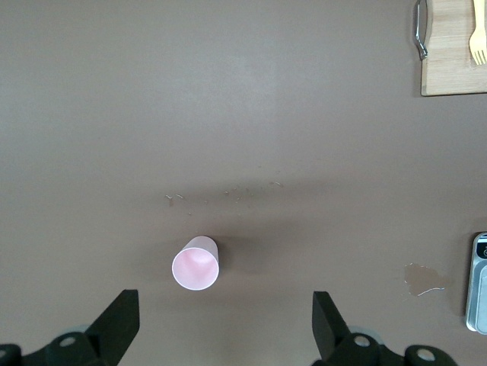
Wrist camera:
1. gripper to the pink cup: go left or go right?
left
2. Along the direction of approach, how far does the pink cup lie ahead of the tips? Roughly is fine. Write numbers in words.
thirty-seven centimetres
